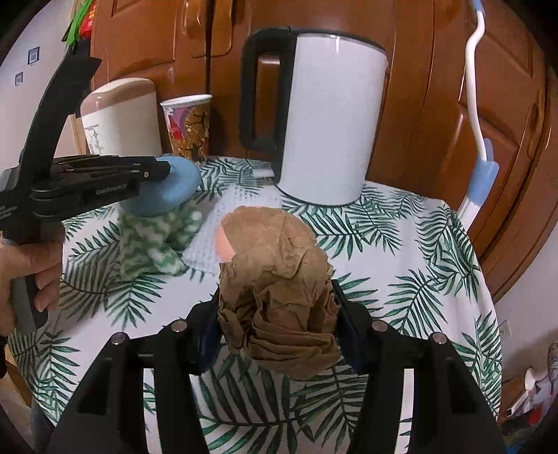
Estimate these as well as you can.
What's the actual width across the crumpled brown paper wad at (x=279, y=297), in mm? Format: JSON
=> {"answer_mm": 50}
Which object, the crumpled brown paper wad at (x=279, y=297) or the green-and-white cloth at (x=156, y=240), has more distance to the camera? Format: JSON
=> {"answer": "green-and-white cloth"}
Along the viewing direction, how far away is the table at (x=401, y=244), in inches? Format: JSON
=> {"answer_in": 9.3}
